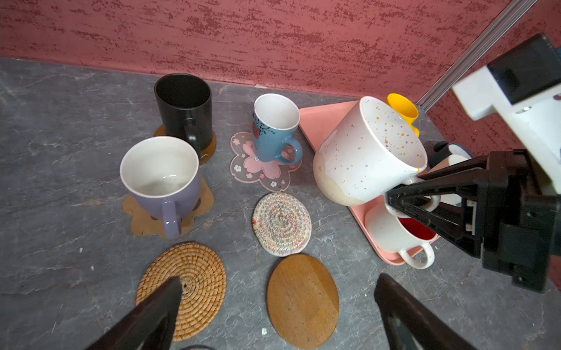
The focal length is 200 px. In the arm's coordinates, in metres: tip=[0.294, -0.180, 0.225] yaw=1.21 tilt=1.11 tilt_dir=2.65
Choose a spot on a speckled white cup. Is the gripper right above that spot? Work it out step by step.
Speckled white cup: pixel (367, 152)
Where the gripper would land: (237, 312)
Offset right in the image ≈ 0.087 m
Offset up in the image ≈ 0.106 m
Image right, in the arm's axes = (cos(yaw), sin(yaw)) = (cos(1.21), sin(1.21)) = (0.353, 0.936)
Image up, in the arm's axes = (-sin(yaw), cos(yaw)) = (-0.936, 0.353)
Move = offset right × image right + offset up × image up = 0.087 × (0.353, 0.936) + 0.106 × (-0.936, 0.353) = (-0.069, 0.119) m
New position = tip + move = (0.294, -0.180) + (-0.069, 0.119) = (0.225, -0.061) m
Distance to move = √((-0.069)² + 0.119²) = 0.138 m
Lined up (within 0.02 m)? 0.138 ≥ 0.02, so no
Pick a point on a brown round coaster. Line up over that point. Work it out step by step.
Brown round coaster: pixel (303, 299)
Where the gripper would land: (237, 312)
Offset right in the image ≈ 0.090 m
Offset up in the image ≈ 0.014 m
Image right, in the arm's axes = (cos(yaw), sin(yaw)) = (cos(1.21), sin(1.21)) = (0.353, 0.936)
Image up, in the arm's axes = (-sin(yaw), cos(yaw)) = (-0.936, 0.353)
Move = offset right × image right + offset up × image up = 0.090 × (0.353, 0.936) + 0.014 × (-0.936, 0.353) = (0.019, 0.089) m
New position = tip + move = (0.294, -0.180) + (0.019, 0.089) = (0.313, -0.091) m
Distance to move = √(0.019² + 0.089²) = 0.091 m
Lined up already (within 0.02 m)? 0.091 ≥ 0.02, so no
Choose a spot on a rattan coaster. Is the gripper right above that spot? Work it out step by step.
Rattan coaster: pixel (188, 281)
Where the gripper would land: (237, 312)
Offset right in the image ≈ -0.069 m
Offset up in the image ≈ 0.032 m
Image right, in the arm's axes = (cos(yaw), sin(yaw)) = (cos(1.21), sin(1.21)) = (0.353, 0.936)
Image up, in the arm's axes = (-sin(yaw), cos(yaw)) = (-0.936, 0.353)
Move = offset right × image right + offset up × image up = -0.069 × (0.353, 0.936) + 0.032 × (-0.936, 0.353) = (-0.054, -0.053) m
New position = tip + move = (0.294, -0.180) + (-0.054, -0.053) = (0.240, -0.233) m
Distance to move = √((-0.054)² + (-0.053)²) = 0.076 m
Lined up (within 0.02 m)? 0.076 ≥ 0.02, so no
